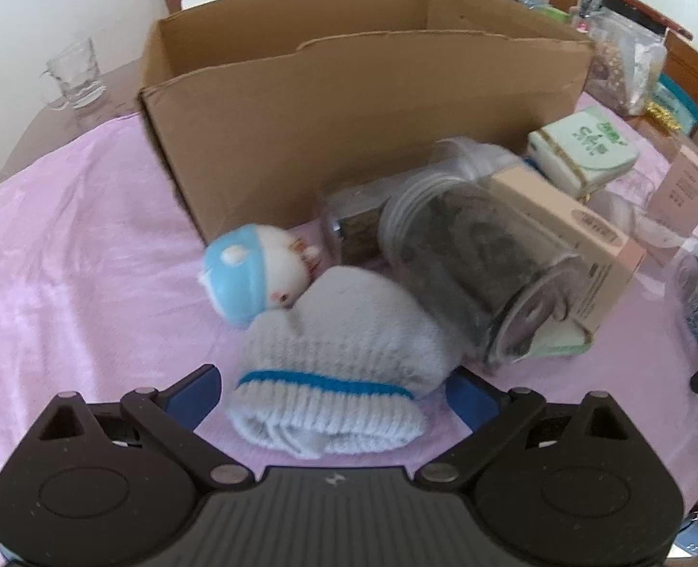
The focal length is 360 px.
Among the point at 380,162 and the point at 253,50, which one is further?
the point at 253,50

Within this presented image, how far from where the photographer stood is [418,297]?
12.8cm

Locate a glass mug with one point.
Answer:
(75, 72)

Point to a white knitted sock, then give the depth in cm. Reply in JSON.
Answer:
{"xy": [339, 360], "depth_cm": 11.5}

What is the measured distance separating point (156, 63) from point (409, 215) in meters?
0.176

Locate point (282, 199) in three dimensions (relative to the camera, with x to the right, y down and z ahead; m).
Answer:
(-0.034, -0.044, 0.180)

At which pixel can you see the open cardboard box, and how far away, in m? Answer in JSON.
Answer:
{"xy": [339, 81], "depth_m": 0.136}

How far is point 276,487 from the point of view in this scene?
55mm

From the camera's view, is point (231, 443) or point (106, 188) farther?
point (106, 188)

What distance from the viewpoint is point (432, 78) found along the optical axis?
0.150 metres

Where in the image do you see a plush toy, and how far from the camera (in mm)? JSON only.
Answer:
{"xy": [262, 273], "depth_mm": 141}

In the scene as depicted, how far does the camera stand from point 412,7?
0.300 m

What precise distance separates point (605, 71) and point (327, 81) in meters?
0.418

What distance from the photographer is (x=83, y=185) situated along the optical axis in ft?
0.799

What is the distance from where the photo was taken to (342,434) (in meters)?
0.115

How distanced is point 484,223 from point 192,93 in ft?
0.395

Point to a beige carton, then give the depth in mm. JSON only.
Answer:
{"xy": [565, 245], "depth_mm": 109}

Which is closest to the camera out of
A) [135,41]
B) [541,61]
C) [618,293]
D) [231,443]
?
[618,293]

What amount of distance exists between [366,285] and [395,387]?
3.7 cm

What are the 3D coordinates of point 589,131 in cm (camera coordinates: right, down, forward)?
(14.6, -9.1, 16.6)

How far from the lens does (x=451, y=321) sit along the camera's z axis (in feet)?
0.383

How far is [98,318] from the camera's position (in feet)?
0.561
